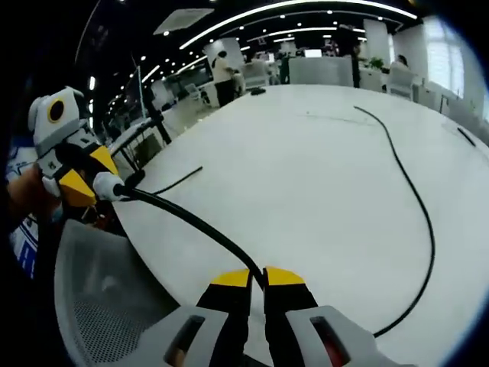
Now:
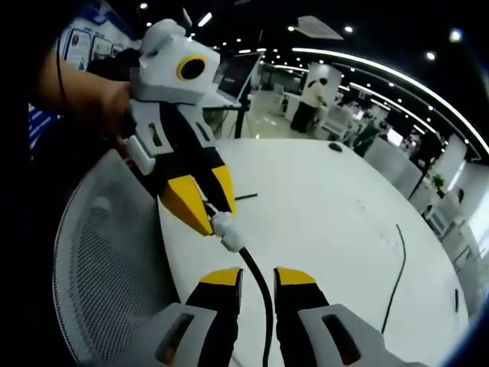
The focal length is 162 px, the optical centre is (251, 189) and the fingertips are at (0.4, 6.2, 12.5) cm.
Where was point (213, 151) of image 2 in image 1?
[93, 143]
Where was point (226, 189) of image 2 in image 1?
[104, 160]
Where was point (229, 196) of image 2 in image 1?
[109, 163]
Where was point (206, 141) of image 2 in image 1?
[86, 143]
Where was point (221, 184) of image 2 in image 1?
[98, 159]
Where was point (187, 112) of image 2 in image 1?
[73, 138]
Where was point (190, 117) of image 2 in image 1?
[76, 139]
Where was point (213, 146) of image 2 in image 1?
[93, 141]
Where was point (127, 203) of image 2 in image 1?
[104, 254]
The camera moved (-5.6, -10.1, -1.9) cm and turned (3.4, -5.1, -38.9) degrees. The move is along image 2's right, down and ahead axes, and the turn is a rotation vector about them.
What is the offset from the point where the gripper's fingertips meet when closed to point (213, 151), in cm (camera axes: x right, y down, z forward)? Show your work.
Match in image 1: (93, 143)
Lens distortion: too large to triangulate
Depth by eye ≈ 14.1 cm
Right of the camera ≈ -3.4 cm
Down from the camera ≈ -3.5 cm
Offset = (right, down, depth) − fingertips = (-3.4, -3.5, 14.1) − (0.4, 6.2, 12.5) = (-3.8, -9.7, 1.6) cm
Between the fingers? no
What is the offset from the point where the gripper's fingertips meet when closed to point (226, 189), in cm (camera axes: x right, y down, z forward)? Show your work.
Match in image 1: (104, 160)
Lens distortion: too large to triangulate
Depth by eye ≈ 13.5 cm
Right of the camera = (x − centre x) × depth / focal length = (226 − 251) × 13.5 / 162 = -2.1 cm
Down from the camera = (y − centre y) × depth / focal length = (189 − 189) × 13.5 / 162 = 0.0 cm
Offset = (right, down, depth) − fingertips = (-2.1, 0.0, 13.5) − (0.4, 6.2, 12.5) = (-2.5, -6.2, 1.0) cm
Between the fingers? no
